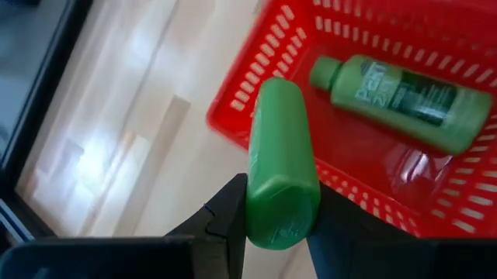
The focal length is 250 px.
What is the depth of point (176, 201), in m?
0.26
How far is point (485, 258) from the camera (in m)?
0.04
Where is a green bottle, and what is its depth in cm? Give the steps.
Position in the image: (280, 162)
Edges: (248, 162), (314, 166)
Span in the image = √((314 - 248)² + (166 - 162)²) = 66 px
Physical span ≈ 2.4 cm
Depth = focal length × physical span / span in the image = 250 × 2.4 / 66 = 9.1 cm
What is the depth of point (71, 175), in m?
0.32
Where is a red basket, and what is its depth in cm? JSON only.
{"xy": [256, 74], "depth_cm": 19.2}
